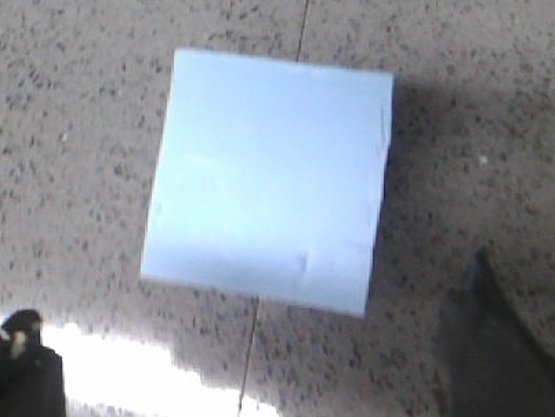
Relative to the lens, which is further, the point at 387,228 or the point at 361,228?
the point at 387,228

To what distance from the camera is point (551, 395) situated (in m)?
0.085

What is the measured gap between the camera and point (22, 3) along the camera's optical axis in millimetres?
245

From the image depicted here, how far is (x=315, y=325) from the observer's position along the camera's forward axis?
231 mm

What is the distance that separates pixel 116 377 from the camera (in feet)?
0.762

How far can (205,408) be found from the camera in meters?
0.230

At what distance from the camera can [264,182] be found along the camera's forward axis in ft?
0.580

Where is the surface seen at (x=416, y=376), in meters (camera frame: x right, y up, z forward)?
(0.045, -0.054, 0.229)

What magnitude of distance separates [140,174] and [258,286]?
8.4 centimetres

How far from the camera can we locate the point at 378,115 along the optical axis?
0.178m

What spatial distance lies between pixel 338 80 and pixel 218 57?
0.033 meters

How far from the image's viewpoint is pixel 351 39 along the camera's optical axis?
0.786 feet

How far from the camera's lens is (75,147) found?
0.787 feet

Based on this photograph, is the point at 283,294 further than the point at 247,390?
No

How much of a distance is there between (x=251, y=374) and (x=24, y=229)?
0.094 m

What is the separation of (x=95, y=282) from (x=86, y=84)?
71 mm

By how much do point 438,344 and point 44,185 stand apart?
0.546 ft

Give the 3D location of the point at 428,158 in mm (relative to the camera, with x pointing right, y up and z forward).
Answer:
(51, 17, 235)

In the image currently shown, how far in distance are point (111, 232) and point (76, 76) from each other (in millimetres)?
59

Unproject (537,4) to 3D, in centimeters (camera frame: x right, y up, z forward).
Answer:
(8.9, 7.0, 23.8)

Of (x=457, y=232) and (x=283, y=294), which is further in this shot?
(x=457, y=232)
